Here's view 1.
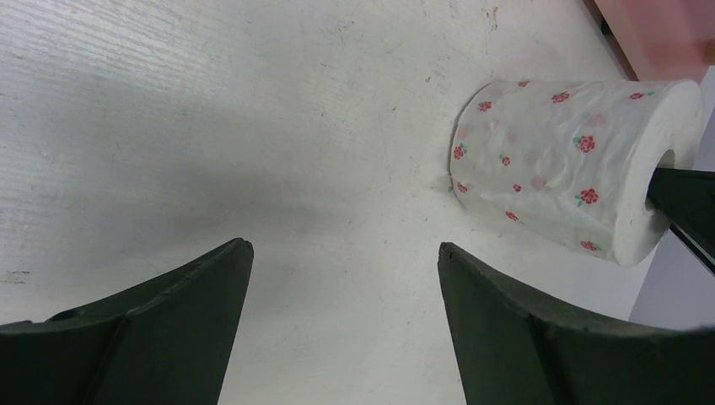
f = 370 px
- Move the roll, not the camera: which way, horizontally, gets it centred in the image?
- left
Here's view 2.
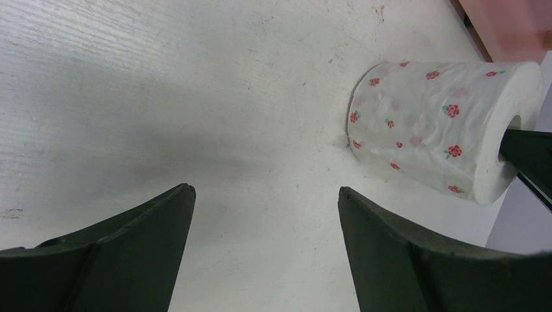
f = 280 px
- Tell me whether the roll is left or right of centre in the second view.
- right
